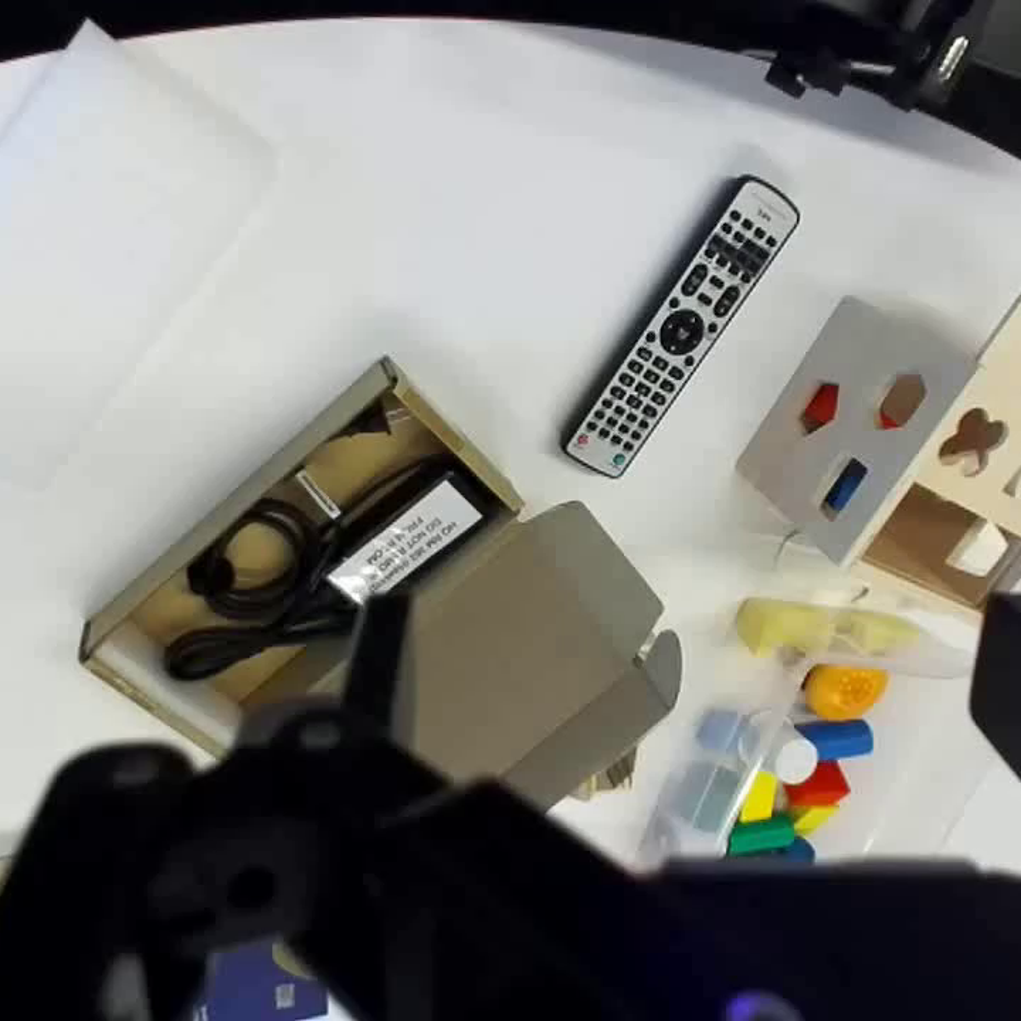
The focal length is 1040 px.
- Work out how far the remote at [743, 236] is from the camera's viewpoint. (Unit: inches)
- ~24.9in
